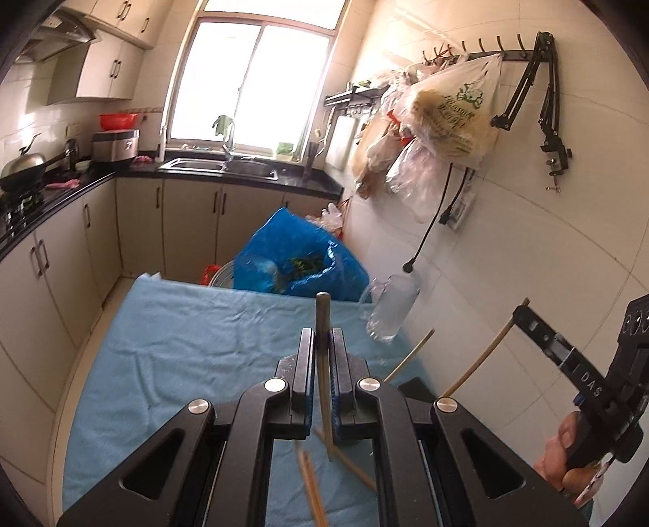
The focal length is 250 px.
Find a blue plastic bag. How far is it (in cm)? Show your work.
Position in the image: (264, 266)
Edges: (245, 246), (356, 259)
Size in pixels = sqrt((356 - 245)**2 + (259 - 246)**2) = 112 px
Real size ~ 38.4 cm
Distance from the camera = focal length * real size / size in pixels = 250 * 38.4 / 112 = 85.7 cm
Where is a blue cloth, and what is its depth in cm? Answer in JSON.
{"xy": [179, 343], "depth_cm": 40.7}
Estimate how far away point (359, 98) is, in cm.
112.7
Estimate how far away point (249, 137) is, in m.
1.690
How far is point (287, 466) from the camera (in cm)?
28.0
